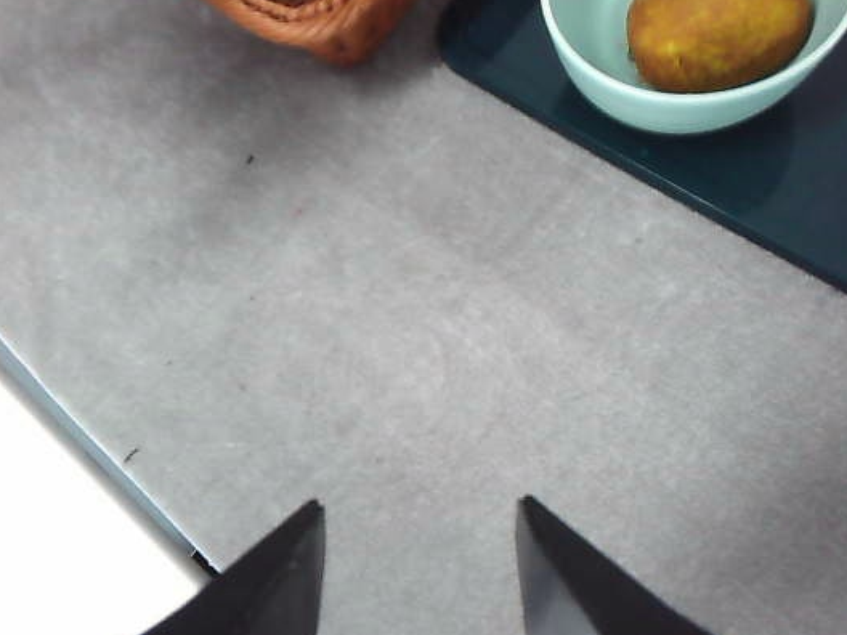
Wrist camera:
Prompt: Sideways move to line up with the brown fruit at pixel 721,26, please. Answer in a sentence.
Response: To line the gripper up with the brown fruit at pixel 721,26, it needs to move 0.118 meters right.

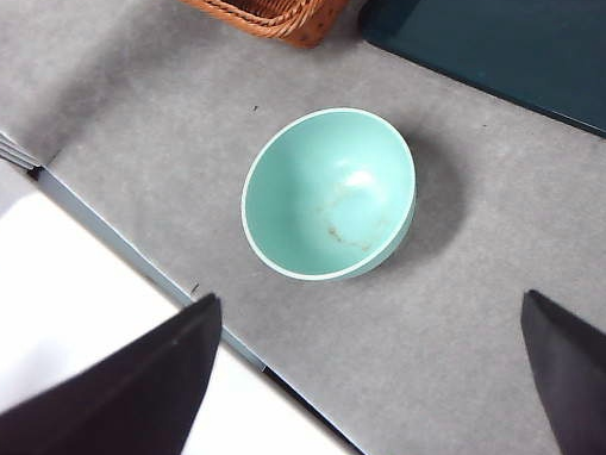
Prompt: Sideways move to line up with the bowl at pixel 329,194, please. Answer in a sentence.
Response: To line the gripper up with the bowl, it needs to move 0.033 meters left.

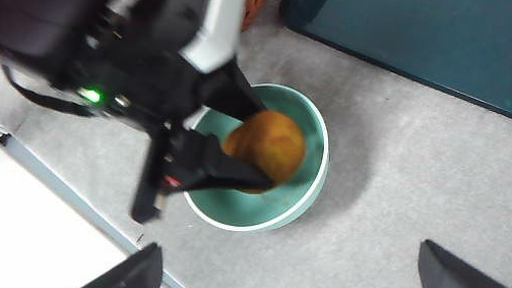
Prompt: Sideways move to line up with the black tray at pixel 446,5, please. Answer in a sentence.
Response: To line the gripper up with the black tray at pixel 446,5, it needs to move 0.138 meters right.

